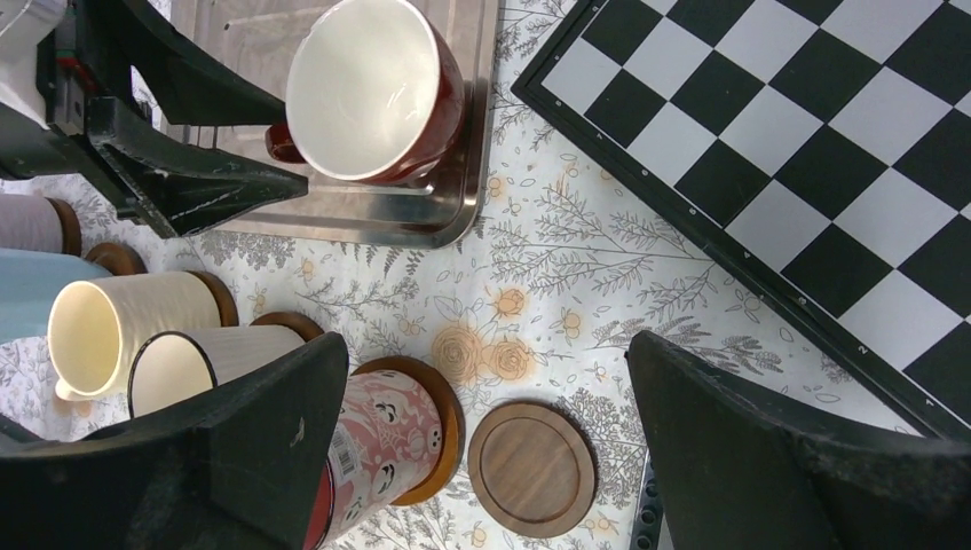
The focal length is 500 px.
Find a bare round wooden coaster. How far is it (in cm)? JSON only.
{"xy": [530, 457], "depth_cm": 32.8}
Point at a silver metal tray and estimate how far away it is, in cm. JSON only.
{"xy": [416, 214], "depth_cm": 36.9}
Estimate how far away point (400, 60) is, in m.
0.325
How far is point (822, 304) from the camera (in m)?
0.252
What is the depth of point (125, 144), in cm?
21.3
